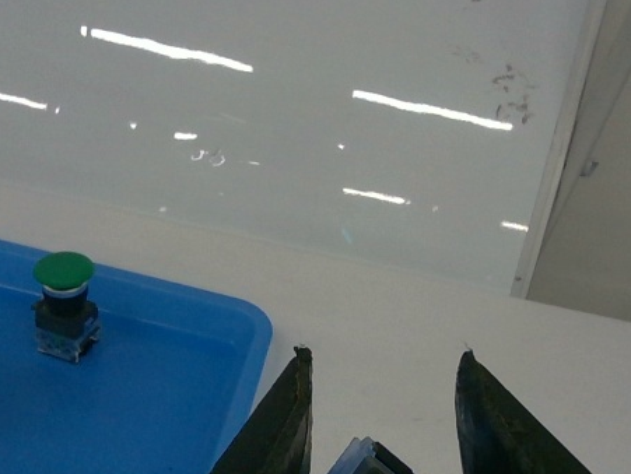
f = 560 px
**Question:** From where this photo was taken, how far away is the point at 312,105?
**Answer:** That's 609 mm.

**Question:** Any idea how far the point at 589,83 is from the point at 0,204?
**Answer:** About 633 mm, straight-line.

**Question:** Along the viewing direction, how far away is the point at 0,204?
**Answer:** Depth: 579 mm.

**Question:** Is it the case that the point at 239,413 is closer to the camera than the point at 255,210?
**Answer:** Yes

**Question:** The point at 239,413 to the point at 312,105, how far?
**Answer:** About 353 mm apart.

**Question:** Is the point at 326,332 or is the point at 142,11 the farther one from the camera?
**Answer:** My answer is the point at 142,11.

**Question:** How far does the point at 589,83 lie from the point of view of this shot?
**Answer:** Roughly 604 mm.

